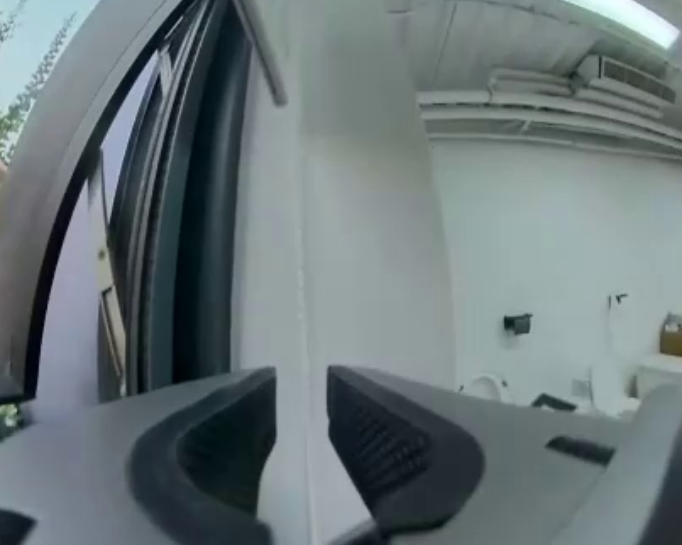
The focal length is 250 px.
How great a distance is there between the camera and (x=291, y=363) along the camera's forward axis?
0.820 ft

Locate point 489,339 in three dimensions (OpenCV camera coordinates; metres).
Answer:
(1.071, 0.489, 1.749)

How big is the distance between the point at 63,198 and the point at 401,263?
15.90 inches

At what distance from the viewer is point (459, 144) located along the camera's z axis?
1950 mm

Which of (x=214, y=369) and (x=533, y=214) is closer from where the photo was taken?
(x=214, y=369)

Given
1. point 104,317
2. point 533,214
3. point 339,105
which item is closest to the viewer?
point 104,317

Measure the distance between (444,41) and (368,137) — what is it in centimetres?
186.3

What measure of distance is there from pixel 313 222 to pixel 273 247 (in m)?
0.052

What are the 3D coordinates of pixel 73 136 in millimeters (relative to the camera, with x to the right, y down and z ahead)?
(-349, -175, 197)

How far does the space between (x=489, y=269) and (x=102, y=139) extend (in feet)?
7.055

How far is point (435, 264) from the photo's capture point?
0.253 meters

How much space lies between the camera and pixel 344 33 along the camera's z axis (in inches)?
11.68

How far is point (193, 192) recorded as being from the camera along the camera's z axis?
23.5 cm

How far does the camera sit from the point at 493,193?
189.4cm

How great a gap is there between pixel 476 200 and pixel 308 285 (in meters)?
2.056

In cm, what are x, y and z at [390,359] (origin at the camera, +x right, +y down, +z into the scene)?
(4.8, 8.4, 24.6)

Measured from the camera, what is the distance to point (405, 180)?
26.5 cm

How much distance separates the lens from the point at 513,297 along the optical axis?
1784 mm

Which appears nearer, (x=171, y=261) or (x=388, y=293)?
(x=171, y=261)

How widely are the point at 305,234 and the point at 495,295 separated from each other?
1940 mm

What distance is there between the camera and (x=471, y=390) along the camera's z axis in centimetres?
145.2

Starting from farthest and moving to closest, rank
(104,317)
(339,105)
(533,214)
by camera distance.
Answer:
(533,214) > (339,105) > (104,317)
